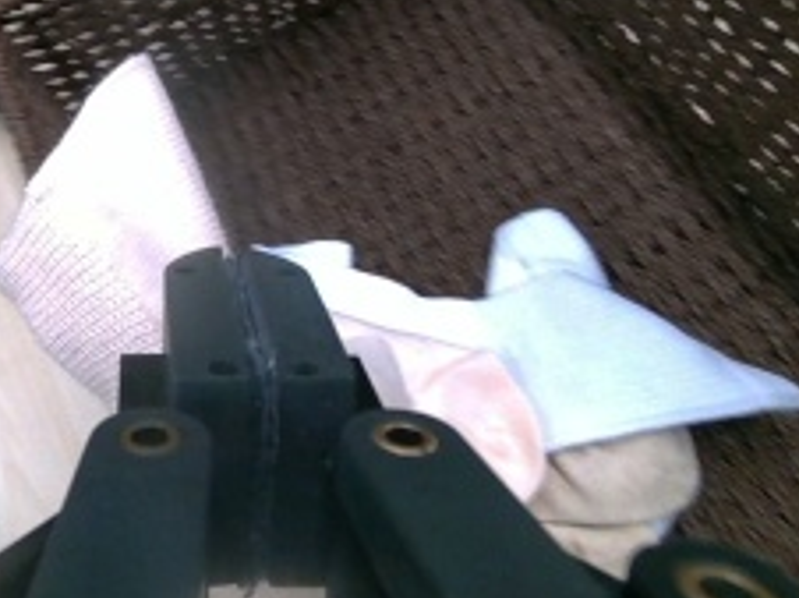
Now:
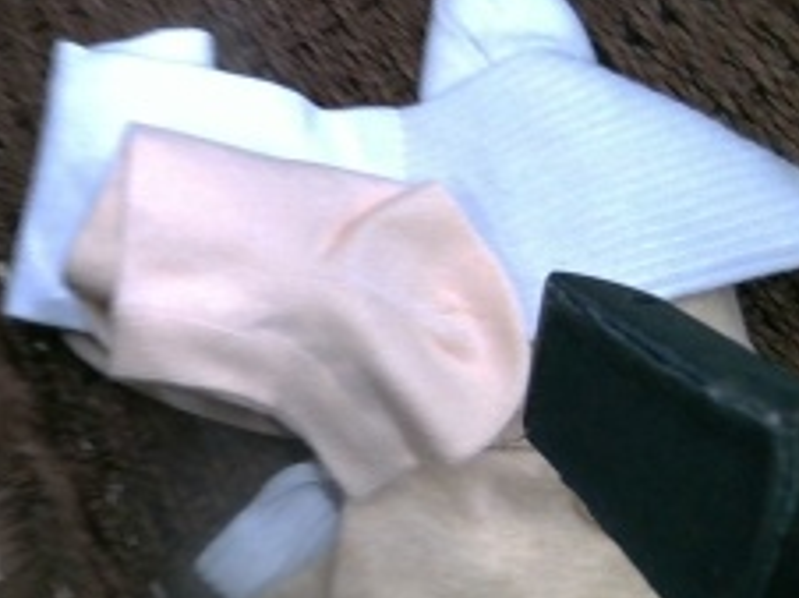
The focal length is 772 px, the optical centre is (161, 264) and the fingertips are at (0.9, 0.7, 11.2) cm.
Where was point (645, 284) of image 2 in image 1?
[620, 422]
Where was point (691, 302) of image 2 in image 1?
[646, 436]
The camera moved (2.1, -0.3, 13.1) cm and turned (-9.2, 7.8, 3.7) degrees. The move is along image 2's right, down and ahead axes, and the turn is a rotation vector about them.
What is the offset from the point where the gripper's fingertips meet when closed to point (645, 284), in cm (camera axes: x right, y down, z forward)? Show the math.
Same point in image 1: (620, 422)
Lens distortion: small
Corrected for the turn = (620, 422) rotated by (9.2, -7.8, -3.7) degrees = (486, 266)
Parallax in x = 486 - 645 = -159 px
Pixels from centre = 486 - 161 = 325 px
Depth = (focal length * move right - pixels from centre * move ahead) / parallax = (772 * 2.1 - 325 * 13.1) / (-159) = (1621.2 - 4257.5) / (-159) = -2636.3 / (-159) = 16.6 cm
Right of the camera = (x - centre x) * depth / focal length = (645 - 161) * 16.6 / 772 = 10.4 cm
Down from the camera = (y - centre y) * depth / focal length = (284 - 264) * 16.6 / 772 = 0.4 cm
Offset = (right, down, depth) - fingertips = (10.4, 0.4, 16.6) - (0.9, 0.7, 11.2) = (9.5, -0.3, 5.4) cm
Between the fingers? no
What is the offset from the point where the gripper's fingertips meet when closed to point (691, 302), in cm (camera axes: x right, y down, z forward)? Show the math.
Same point in image 1: (646, 436)
Lens distortion: small
Corrected for the turn = (646, 436) rotated by (9.2, -7.8, -3.7) degrees = (508, 276)
Parallax in x = 508 - 691 = -183 px
Pixels from centre = 508 - 161 = 347 px
Depth = (focal length * move right - pixels from centre * move ahead) / parallax = (772 * 2.1 - 347 * 13.1) / (-183) = (1621.2 - 4545.7) / (-183) = -2924.5 / (-183) = 16.0 cm
Right of the camera = (x - centre x) * depth / focal length = (691 - 161) * 16.0 / 772 = 11.0 cm
Down from the camera = (y - centre y) * depth / focal length = (302 - 264) * 16.0 / 772 = 0.8 cm
Offset = (right, down, depth) - fingertips = (11.0, 0.8, 16.0) - (0.9, 0.7, 11.2) = (10.1, 0.1, 4.8) cm
Between the fingers? no
